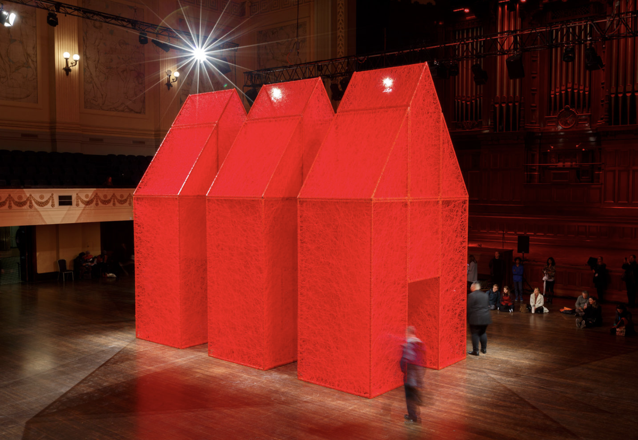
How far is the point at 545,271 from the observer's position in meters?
12.8

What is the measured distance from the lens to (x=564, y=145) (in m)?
14.5

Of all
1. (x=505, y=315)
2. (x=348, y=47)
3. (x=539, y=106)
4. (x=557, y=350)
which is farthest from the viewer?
(x=348, y=47)

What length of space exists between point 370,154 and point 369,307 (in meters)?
1.97

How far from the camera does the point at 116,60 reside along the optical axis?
56.3ft

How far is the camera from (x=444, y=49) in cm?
1466

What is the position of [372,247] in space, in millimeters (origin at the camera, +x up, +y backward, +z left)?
(-343, -6871, -657)

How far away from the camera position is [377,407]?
22.2ft

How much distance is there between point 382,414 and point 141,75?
48.2 feet

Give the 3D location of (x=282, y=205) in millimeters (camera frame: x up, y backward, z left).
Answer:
(207, -8203, 535)

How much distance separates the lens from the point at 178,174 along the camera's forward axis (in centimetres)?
959

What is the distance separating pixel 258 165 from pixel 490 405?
460 centimetres

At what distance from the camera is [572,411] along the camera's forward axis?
261 inches

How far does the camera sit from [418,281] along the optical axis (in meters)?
8.41

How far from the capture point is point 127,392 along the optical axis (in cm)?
729

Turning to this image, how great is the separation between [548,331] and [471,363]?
106 inches

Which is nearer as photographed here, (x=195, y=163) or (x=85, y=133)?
(x=195, y=163)

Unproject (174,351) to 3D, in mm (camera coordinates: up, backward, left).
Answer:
(-2145, -9109, 2361)

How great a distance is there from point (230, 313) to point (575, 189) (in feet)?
32.9

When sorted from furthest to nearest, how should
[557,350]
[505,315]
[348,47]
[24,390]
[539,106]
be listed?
[348,47]
[539,106]
[505,315]
[557,350]
[24,390]

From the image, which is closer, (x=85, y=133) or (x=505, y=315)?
(x=505, y=315)

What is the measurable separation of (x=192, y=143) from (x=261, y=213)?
2.64 m

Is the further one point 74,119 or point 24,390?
point 74,119
